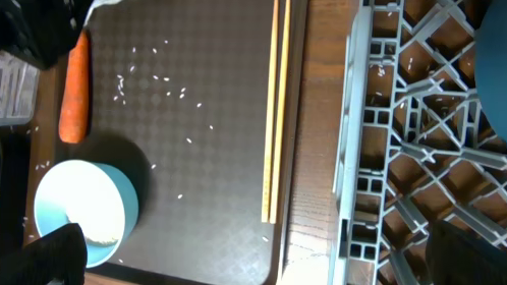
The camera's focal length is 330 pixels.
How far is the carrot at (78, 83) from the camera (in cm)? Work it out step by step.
Actual span ≈ 13.6 cm
Endpoints: (70, 143), (86, 32)
Apparent span = √((86 − 70)² + (143 − 32)²) = 112 px
Depth = focal length × actual span / apparent span = 330 × 13.6 / 112 = 40.1 cm
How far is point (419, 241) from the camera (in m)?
0.32
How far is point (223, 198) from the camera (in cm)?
37.3
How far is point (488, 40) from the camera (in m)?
0.24
